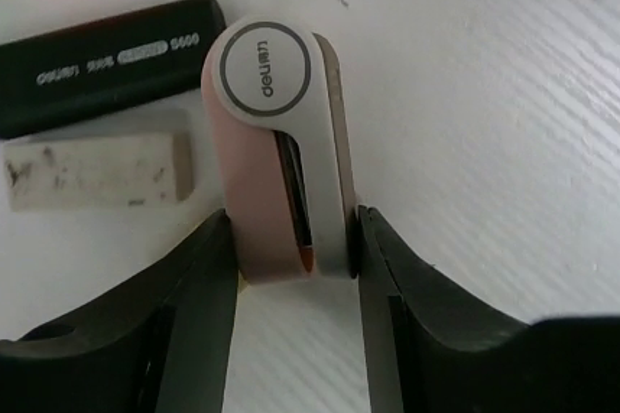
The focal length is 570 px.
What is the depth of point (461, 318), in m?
0.077
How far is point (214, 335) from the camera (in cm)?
11.0
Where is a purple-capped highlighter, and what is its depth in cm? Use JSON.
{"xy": [67, 77], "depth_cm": 15.6}
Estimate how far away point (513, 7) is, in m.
0.144
